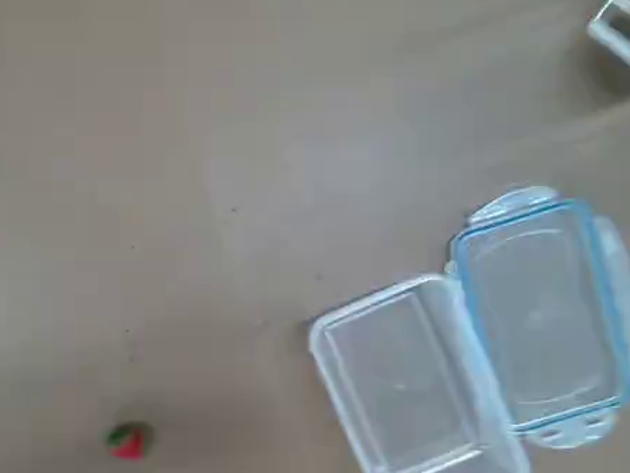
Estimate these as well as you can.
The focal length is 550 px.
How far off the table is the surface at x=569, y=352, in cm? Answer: 0.0 cm
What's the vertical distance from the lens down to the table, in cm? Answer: 52.1 cm
